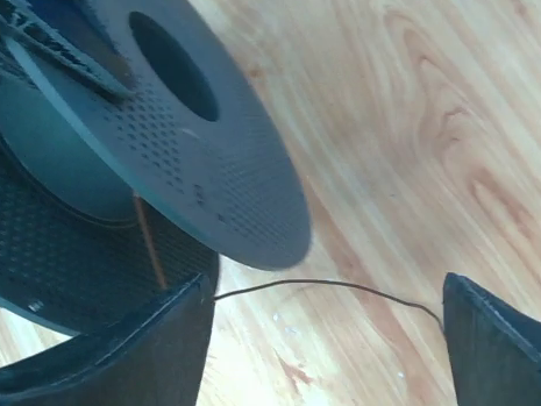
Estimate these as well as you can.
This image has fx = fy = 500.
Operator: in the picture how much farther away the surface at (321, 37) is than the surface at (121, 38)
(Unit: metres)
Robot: 0.155 m
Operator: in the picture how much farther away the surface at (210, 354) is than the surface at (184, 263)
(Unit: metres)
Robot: 0.067 m
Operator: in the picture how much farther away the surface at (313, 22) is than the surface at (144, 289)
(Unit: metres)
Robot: 0.120 m
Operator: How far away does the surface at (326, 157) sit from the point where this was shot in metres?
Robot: 0.316 m
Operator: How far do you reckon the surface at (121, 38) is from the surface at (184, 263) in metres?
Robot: 0.108 m
